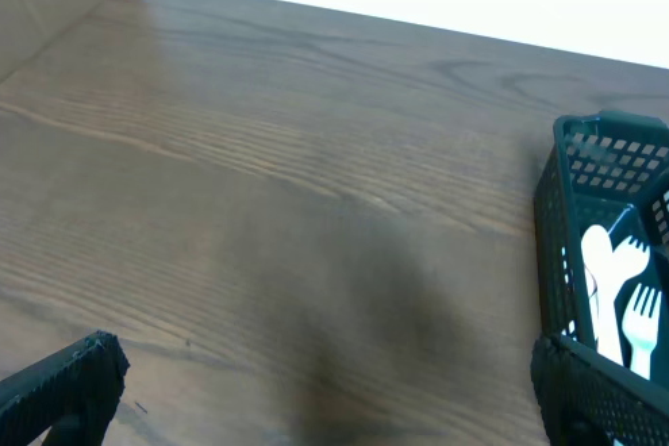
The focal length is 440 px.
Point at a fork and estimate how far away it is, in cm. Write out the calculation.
Location: (639, 325)
Edge pixels: (623, 330), (656, 332)
Span in the image = sqrt((656 - 623)^2 + (332 - 330)^2) = 33 px
Real span ≈ 2.7 cm
Distance from the camera = focal length * real span / span in the image = 440 * 2.7 / 33 = 36.0 cm
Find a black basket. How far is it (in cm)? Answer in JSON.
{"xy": [634, 180], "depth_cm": 41.2}
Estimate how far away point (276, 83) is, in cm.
54.7
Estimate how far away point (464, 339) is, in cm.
34.8
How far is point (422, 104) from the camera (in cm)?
52.5
